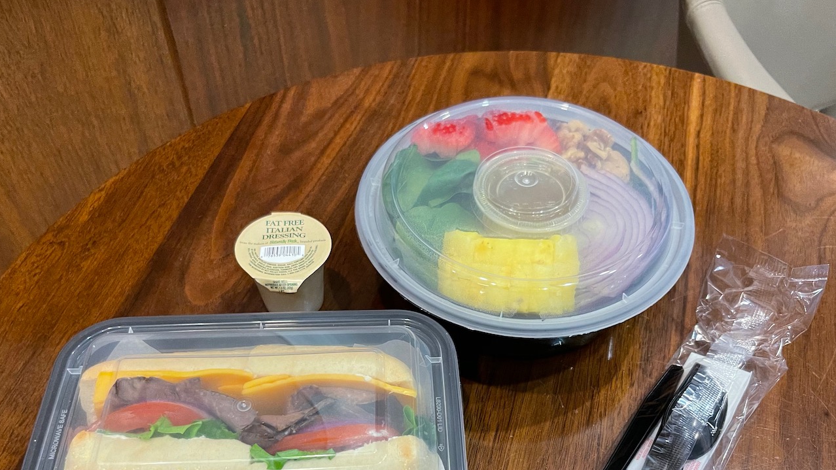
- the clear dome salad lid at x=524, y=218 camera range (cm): 52.1
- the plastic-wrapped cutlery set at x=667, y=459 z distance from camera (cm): 47.6
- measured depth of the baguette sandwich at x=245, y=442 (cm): 44.0
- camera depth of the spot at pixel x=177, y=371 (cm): 46.6
